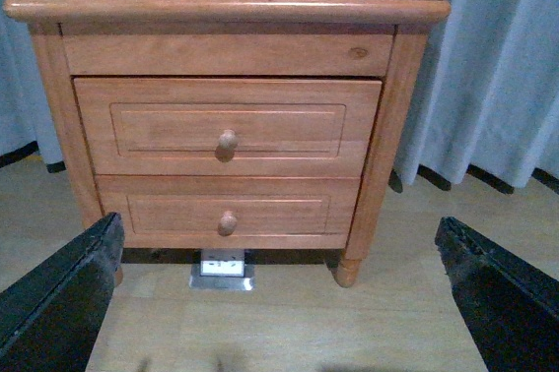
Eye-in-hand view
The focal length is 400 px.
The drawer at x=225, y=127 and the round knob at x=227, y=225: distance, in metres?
Straight-line distance, the drawer at x=225, y=127 to the round knob at x=227, y=225: 0.16 m.
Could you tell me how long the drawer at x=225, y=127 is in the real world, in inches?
The length of the drawer at x=225, y=127 is about 14 in.
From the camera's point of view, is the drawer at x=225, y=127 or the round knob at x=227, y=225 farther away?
Of the round knob at x=227, y=225 and the drawer at x=225, y=127, the one with the larger depth is the round knob.
